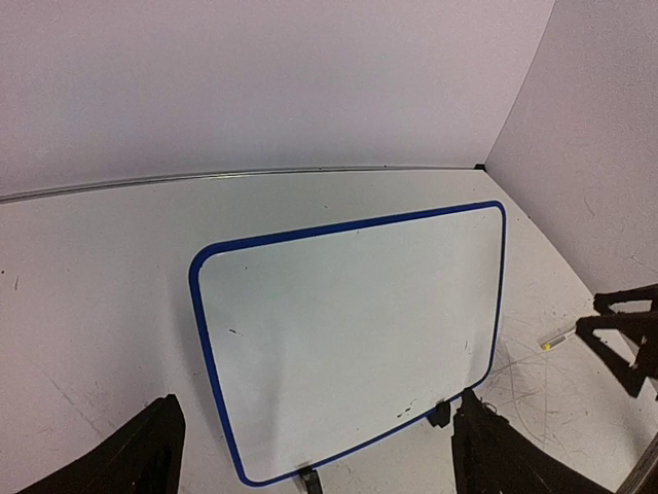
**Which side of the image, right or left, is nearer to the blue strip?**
left

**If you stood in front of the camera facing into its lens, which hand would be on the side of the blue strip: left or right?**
right

